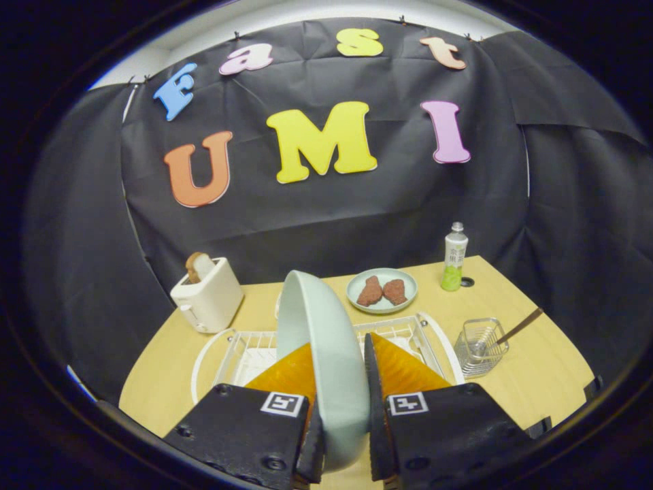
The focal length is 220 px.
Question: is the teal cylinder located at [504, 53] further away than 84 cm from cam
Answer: Not visible.

Question: The surface at [434, 171] or the white toaster located at [208, 296], which one's closer?
Answer: white toaster located at [208, 296]

Question: Please compute the straight-line distance between the surface at [231, 117] and the surface at [185, 313]. Use cm. Roughly is fine.
Answer: 77

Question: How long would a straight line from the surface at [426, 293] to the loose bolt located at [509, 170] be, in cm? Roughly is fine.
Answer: Loose bolt not found.

Question: What is the depth value of the surface at [481, 303], in cm? Roughly is fine.
Answer: 45

Question: Give a pixel on the bottle, and its distance along the optical axis in cm.
Answer: [454, 258], 48 cm

